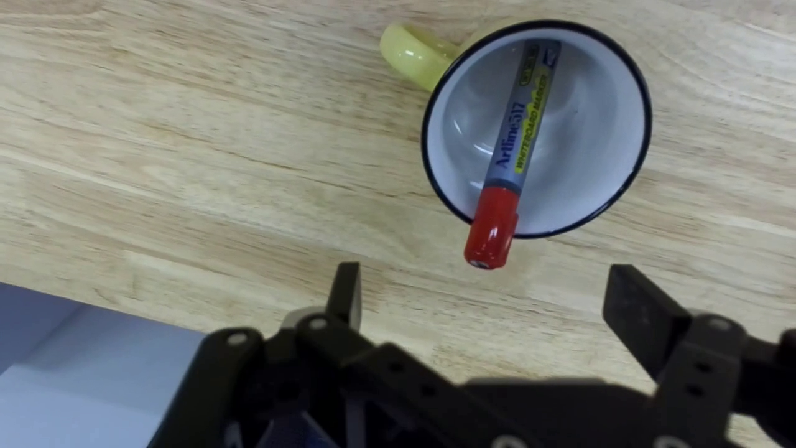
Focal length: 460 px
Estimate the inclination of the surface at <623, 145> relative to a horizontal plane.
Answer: 78°.
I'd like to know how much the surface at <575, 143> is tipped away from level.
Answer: 82°.
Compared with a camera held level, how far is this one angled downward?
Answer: 60°.
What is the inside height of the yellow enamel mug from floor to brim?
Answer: 0.080m.
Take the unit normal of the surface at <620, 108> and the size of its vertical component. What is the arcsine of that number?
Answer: 10°.
